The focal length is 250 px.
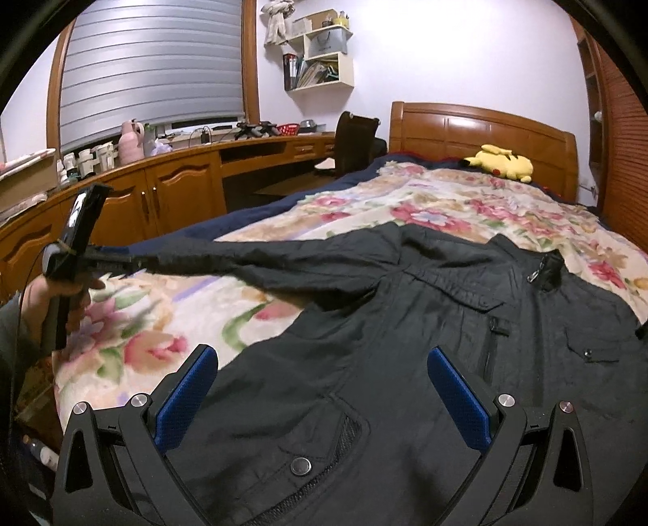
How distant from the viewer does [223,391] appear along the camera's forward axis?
6.85 inches

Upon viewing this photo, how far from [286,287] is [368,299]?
0.326 ft

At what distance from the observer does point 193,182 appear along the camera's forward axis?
947 millimetres

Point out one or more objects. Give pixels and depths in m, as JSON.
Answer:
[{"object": "wooden headboard", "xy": [481, 129], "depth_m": 1.186}, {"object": "dark jacket", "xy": [425, 344], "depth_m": 0.211}, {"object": "floral blanket", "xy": [465, 202], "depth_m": 0.732}]

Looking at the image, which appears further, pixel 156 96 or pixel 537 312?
pixel 156 96

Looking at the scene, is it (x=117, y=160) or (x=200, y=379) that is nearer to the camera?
(x=200, y=379)

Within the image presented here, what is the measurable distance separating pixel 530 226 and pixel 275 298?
722 mm

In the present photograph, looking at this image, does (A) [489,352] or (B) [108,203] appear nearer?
(A) [489,352]

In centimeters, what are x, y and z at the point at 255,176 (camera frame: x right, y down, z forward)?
(-37.1, -55.6, 130.2)

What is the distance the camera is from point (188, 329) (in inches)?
10.18

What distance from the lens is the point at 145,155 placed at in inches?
35.04

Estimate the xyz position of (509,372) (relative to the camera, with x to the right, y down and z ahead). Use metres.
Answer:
(0.169, 0.085, 0.177)

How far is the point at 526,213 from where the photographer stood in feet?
2.178

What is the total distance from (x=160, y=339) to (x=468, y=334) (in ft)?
1.062

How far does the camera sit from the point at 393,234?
0.384m

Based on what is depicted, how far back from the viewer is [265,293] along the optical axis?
0.319 metres

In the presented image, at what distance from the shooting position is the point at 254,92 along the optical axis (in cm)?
139.7

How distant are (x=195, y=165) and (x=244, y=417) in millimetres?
1085
